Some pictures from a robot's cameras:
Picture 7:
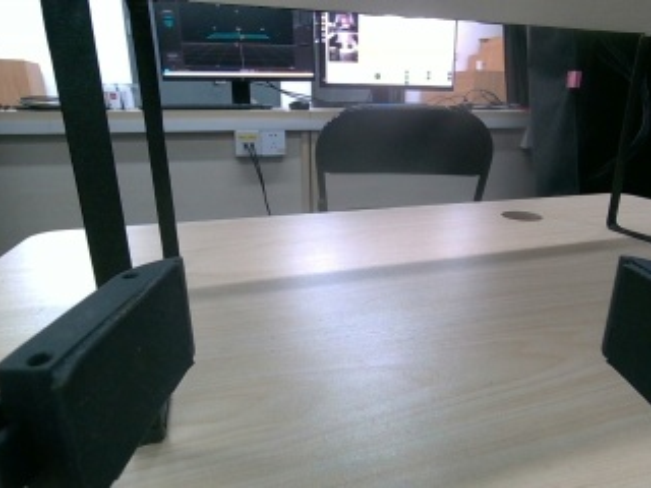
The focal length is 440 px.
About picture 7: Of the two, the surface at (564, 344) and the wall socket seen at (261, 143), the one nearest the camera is the surface at (564, 344).
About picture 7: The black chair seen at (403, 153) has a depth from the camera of 1.104 m.
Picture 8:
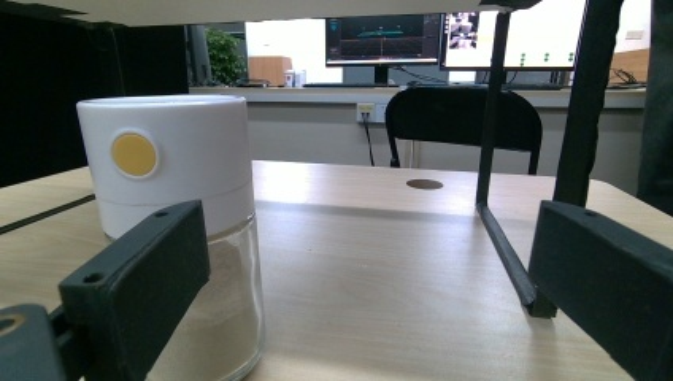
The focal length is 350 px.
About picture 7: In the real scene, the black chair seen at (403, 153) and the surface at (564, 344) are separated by 0.885 m, point to point.
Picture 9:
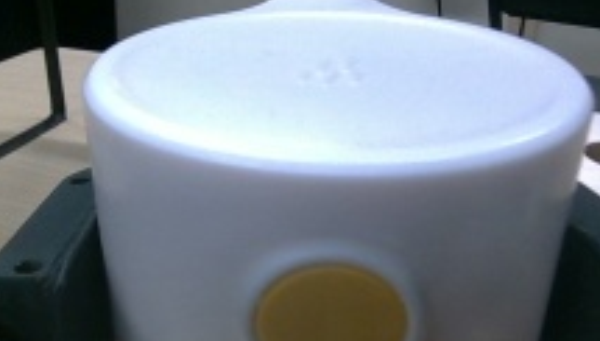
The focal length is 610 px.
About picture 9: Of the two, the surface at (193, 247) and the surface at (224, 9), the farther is the surface at (224, 9).
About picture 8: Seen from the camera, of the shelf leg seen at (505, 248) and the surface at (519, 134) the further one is the surface at (519, 134).
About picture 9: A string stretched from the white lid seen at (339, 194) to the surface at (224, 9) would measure 1.712 m.
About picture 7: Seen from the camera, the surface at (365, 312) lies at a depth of 0.315 m.
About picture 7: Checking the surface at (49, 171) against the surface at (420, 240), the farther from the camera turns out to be the surface at (49, 171).
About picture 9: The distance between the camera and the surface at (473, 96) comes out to 0.068 m.
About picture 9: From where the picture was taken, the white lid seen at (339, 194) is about 0.055 m away.
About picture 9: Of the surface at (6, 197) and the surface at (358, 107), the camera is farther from the surface at (6, 197).
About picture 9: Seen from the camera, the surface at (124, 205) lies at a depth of 0.065 m.
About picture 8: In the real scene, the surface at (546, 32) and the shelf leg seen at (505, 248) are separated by 1.693 m, point to point.
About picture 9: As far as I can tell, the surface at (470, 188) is 0.057 m from the camera.
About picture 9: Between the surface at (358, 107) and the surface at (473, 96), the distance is 0.013 m.
